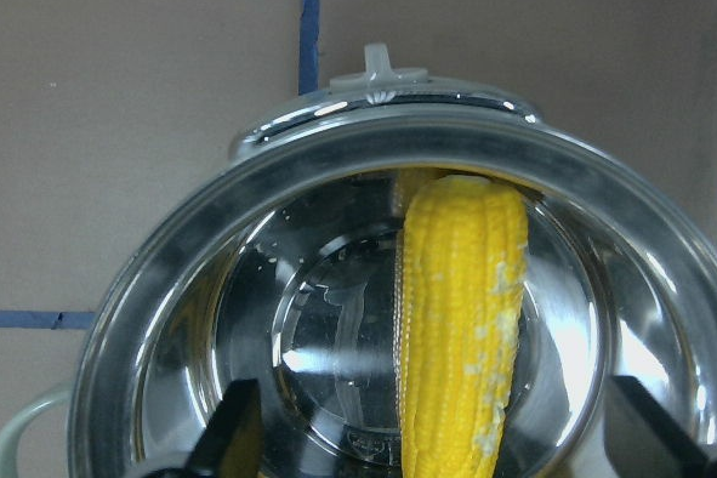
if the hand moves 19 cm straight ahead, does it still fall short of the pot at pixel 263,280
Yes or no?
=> No
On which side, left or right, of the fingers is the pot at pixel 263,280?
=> Left
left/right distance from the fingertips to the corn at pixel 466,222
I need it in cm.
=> 1.9 cm to the right
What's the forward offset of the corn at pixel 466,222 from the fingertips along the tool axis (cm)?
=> Approx. 6.3 cm
